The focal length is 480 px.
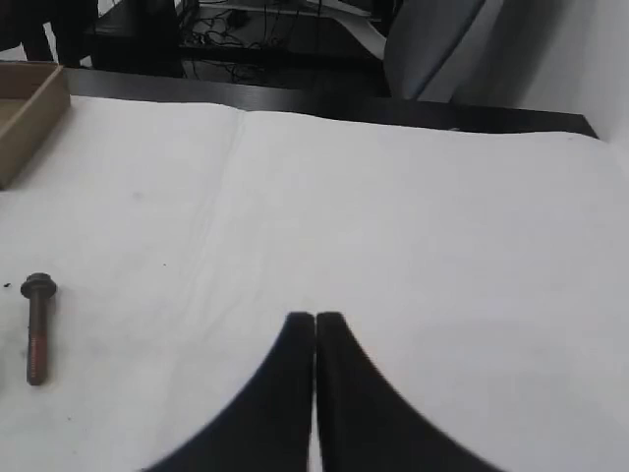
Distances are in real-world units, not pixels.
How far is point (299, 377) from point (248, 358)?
220 mm

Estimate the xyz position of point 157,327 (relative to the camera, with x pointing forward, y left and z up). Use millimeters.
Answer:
(308, 100, -72)

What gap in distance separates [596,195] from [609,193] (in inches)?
0.58

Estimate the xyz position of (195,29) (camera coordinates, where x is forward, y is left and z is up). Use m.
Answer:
(2.428, 0.599, 0.929)

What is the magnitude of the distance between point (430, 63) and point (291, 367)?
2.304 feet

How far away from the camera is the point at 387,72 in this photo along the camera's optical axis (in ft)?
3.573

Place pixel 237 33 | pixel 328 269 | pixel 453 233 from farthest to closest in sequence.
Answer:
pixel 237 33, pixel 453 233, pixel 328 269

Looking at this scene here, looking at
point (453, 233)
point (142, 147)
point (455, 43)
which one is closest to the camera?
point (453, 233)

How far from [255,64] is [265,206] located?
1.926 meters

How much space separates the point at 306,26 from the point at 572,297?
240.0cm

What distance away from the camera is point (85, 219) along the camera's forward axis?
0.378 meters

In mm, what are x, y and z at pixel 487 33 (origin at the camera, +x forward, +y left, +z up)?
(665, -237, 247)

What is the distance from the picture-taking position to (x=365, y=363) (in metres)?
0.091

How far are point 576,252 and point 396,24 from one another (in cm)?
84.8

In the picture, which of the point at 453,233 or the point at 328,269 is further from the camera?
the point at 453,233

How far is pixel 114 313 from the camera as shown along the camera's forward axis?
1.030 feet

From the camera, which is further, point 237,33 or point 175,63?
point 237,33

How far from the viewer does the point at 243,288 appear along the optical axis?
1.102 ft

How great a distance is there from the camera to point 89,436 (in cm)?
25.5

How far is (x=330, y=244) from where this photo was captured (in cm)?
37.5

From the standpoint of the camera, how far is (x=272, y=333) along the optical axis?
1.015 ft

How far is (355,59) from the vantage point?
2184mm

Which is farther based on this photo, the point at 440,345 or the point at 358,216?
the point at 358,216
